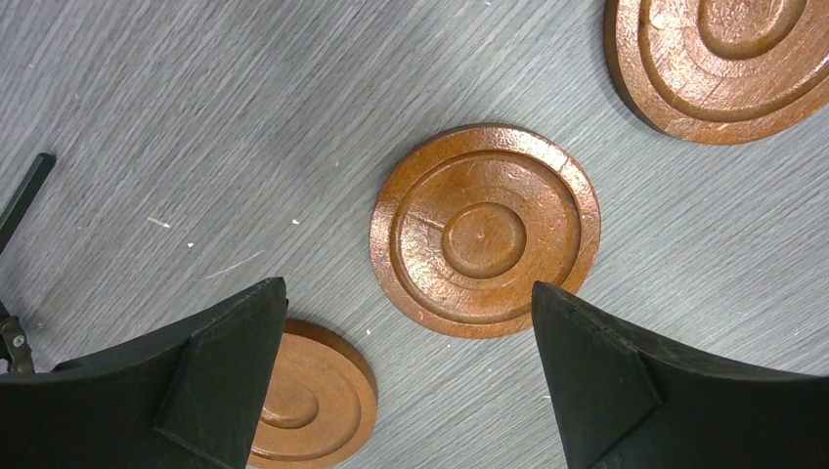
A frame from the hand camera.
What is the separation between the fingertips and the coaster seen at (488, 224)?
6.9 centimeters
